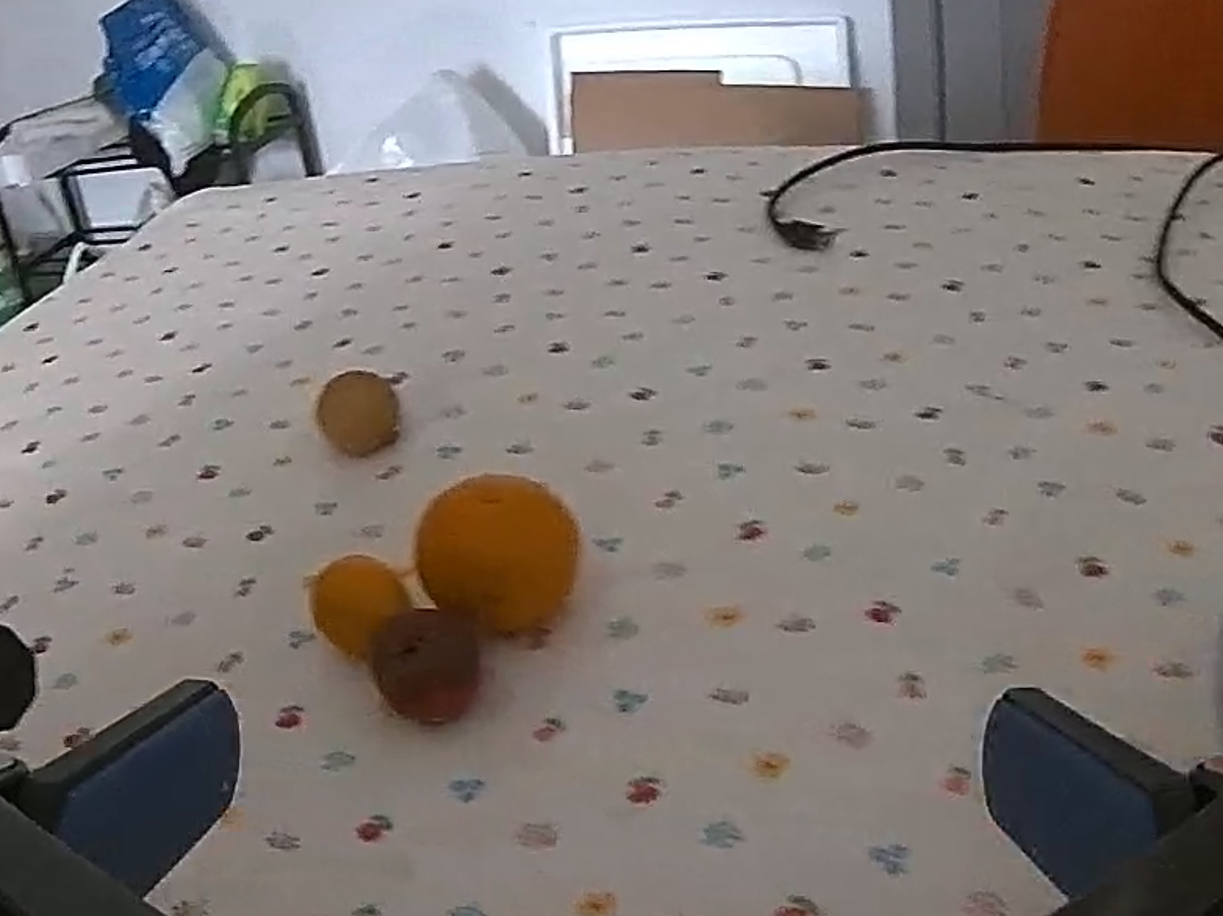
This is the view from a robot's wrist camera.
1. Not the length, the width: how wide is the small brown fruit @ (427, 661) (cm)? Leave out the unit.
2.3
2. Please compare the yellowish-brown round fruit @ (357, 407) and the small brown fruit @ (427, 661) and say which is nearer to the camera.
small brown fruit
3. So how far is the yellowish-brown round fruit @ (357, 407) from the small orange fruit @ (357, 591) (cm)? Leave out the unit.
9.5
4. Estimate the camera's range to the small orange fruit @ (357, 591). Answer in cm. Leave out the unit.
26.6
